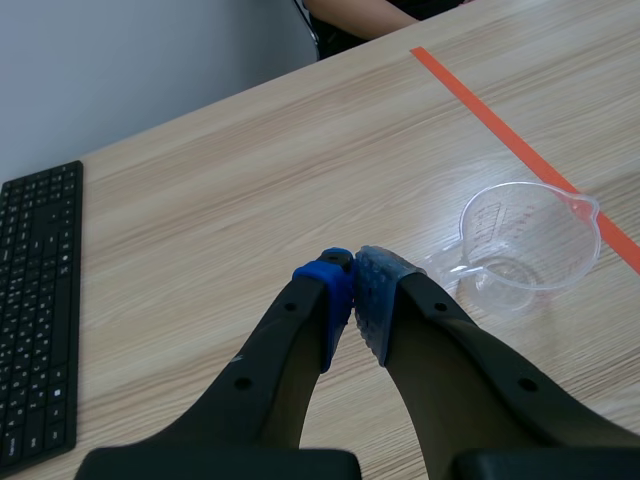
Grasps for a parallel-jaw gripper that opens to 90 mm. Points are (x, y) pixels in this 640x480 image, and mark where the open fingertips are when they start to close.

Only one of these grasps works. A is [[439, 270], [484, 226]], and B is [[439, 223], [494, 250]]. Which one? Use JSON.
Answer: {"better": "B", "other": "finger_hits_object"}

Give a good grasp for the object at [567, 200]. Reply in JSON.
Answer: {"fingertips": [[540, 267], [616, 280]]}

